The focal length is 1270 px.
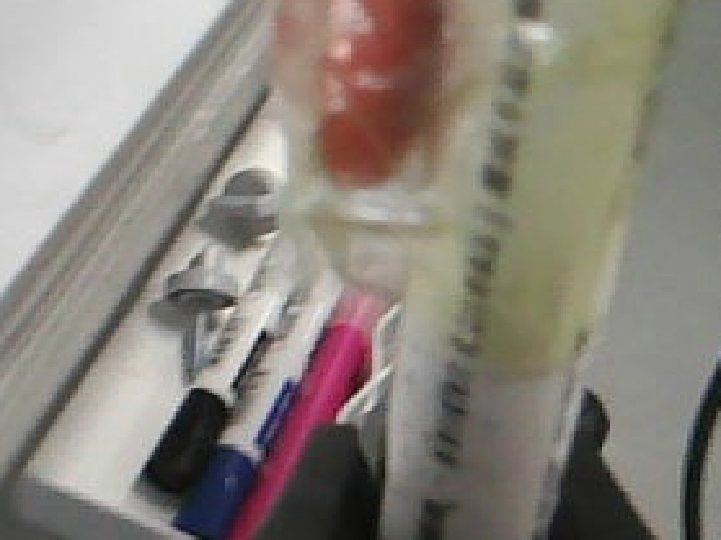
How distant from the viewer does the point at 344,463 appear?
0.104 meters

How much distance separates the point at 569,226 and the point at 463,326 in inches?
0.40

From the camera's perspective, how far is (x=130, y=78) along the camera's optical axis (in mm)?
258

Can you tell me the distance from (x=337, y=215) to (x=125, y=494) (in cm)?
31.3

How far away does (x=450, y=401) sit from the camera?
0.089 m

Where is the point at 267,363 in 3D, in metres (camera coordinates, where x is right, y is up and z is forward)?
(-0.030, -0.030, 0.423)

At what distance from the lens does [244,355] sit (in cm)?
42.1

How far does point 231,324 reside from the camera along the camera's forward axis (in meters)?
0.429

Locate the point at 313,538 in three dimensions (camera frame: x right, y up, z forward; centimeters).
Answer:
(-0.3, -1.9, 9.2)

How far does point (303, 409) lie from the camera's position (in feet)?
1.355

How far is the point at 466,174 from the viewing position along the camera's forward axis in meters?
0.081

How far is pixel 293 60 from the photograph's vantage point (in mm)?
97

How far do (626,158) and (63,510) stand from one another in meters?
0.316

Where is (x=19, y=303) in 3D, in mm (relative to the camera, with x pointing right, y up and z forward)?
(-58, -5, 225)

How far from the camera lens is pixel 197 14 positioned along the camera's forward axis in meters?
0.279
